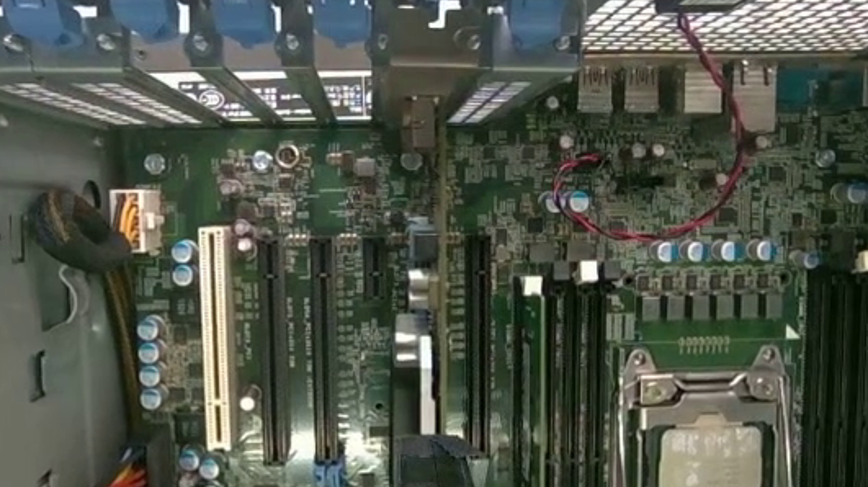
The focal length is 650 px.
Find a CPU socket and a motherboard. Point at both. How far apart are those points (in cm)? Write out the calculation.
CPU socket: at (703, 461), depth ~ 26.3 cm
Motherboard: at (630, 366), depth ~ 26.4 cm
Offset across the image ~ 5.0 cm
Depth offset = 26.4 - 26.3 = 0.1 cm
Straight-line distance = sqrt(offset across the image**2 + depth offset**2) = sqrt(5.0**2 + 0.1**2) = 5.0 cm
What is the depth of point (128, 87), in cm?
16.4
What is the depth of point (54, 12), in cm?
12.8
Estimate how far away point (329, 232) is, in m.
0.256
